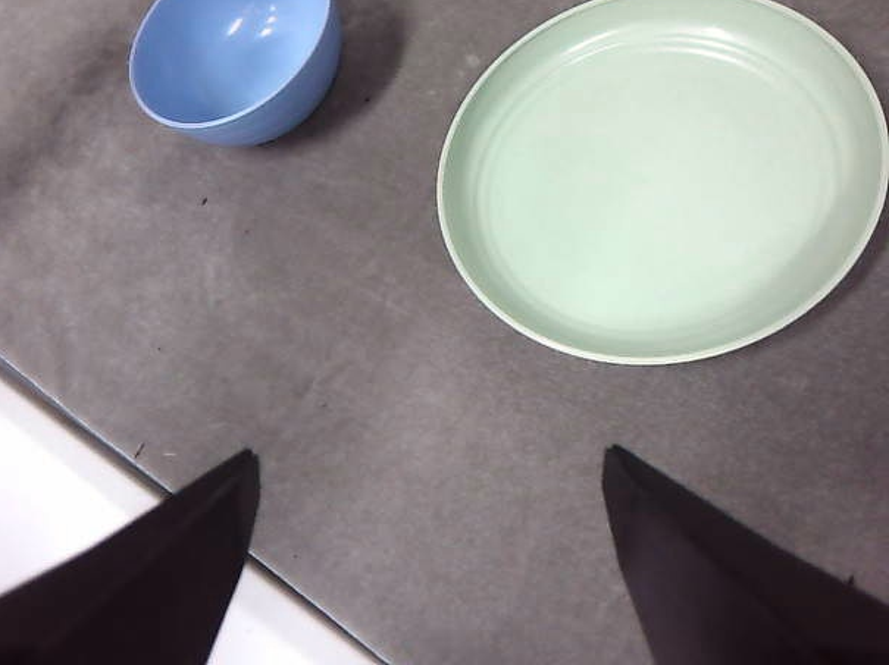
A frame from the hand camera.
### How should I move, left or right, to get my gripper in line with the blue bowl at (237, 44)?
left

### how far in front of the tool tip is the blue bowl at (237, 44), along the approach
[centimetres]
approx. 38.1 cm

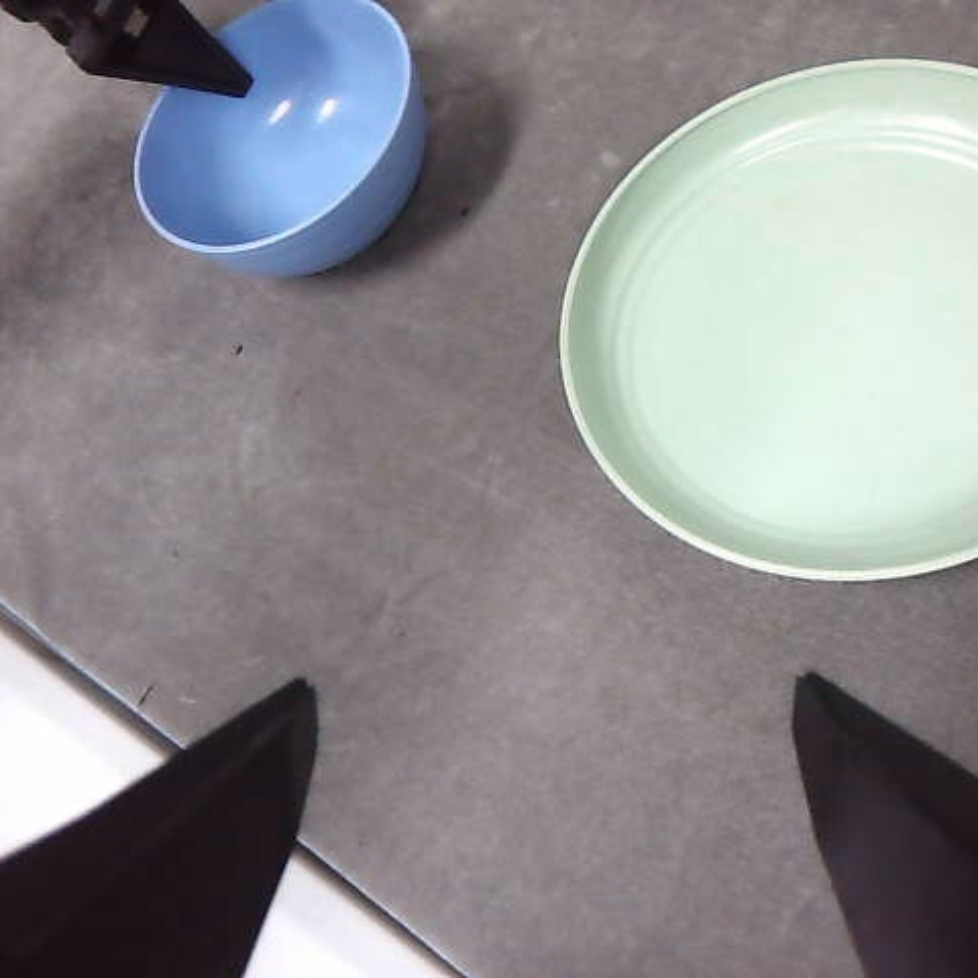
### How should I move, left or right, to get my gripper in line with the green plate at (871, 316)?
right

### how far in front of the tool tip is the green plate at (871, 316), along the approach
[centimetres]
approx. 23.0 cm

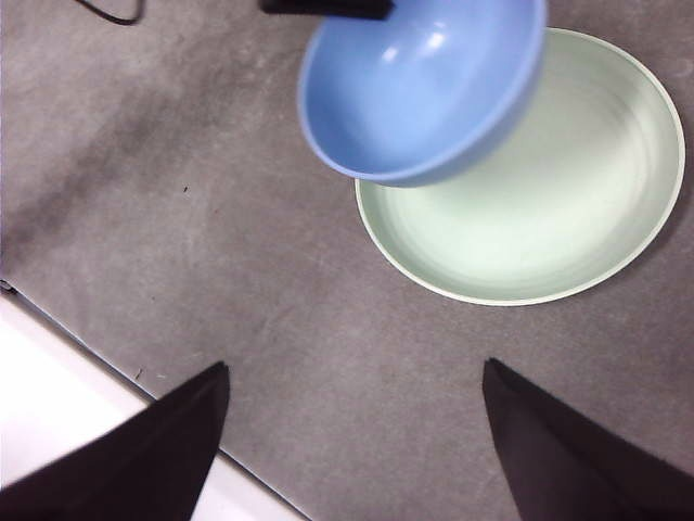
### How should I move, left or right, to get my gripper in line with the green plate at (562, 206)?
right

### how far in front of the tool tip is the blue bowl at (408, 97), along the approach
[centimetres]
approx. 19.6 cm

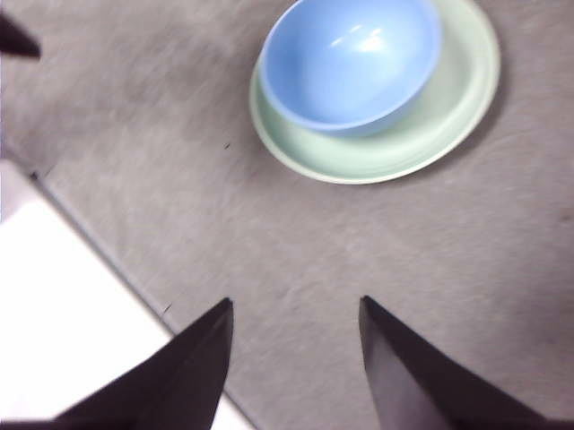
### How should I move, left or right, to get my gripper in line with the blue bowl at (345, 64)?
right

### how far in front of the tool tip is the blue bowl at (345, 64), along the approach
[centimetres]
approx. 28.0 cm

